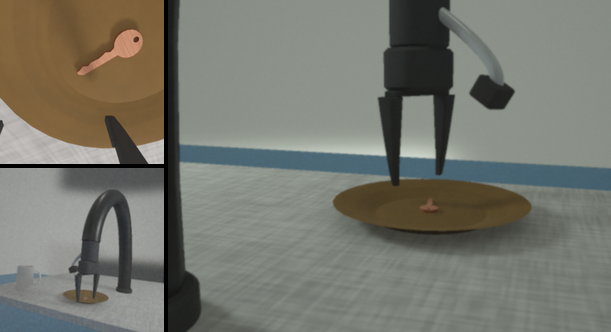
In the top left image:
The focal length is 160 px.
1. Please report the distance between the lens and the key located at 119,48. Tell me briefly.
Looks like 11.4 cm.
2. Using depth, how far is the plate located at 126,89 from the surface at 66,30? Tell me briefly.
Straight line: 6.8 cm.
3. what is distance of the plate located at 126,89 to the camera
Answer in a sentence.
I'd estimate 13.7 cm.
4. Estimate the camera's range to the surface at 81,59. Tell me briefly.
11.8 cm.
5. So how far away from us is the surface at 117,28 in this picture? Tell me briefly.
Looks like 11.0 cm.
